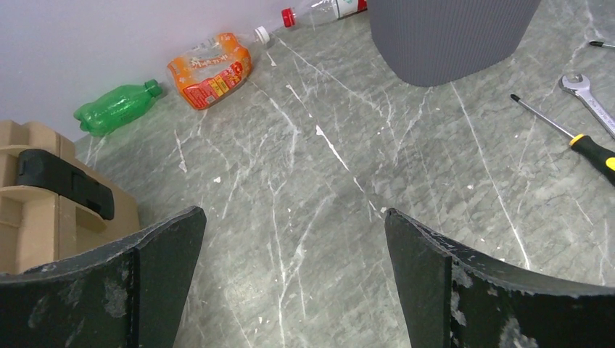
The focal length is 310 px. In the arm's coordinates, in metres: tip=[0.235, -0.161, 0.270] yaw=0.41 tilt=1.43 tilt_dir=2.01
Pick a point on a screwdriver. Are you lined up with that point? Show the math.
Screwdriver: pixel (598, 155)
Spot straight below the gripper: (348, 301)
Gap right in the picture ~ 0.299 m
Gap up in the picture ~ 0.145 m
Picture right, in the arm's axes = (cos(yaw), sin(yaw)) = (cos(0.41), sin(0.41)) = (0.917, 0.399)
Picture up, in the arm's axes = (-sin(yaw), cos(yaw)) = (-0.399, 0.917)
Move = gap right * picture right + gap up * picture up = 0.299 * (0.917, 0.399) + 0.145 * (-0.399, 0.917) = (0.216, 0.252) m
New position = tip + move = (0.235, -0.161) + (0.216, 0.252) = (0.451, 0.091) m
Length of the move = sqrt(0.216**2 + 0.252**2) = 0.332 m
Lined up (within 0.02 m)? 0.332 >= 0.02, so no
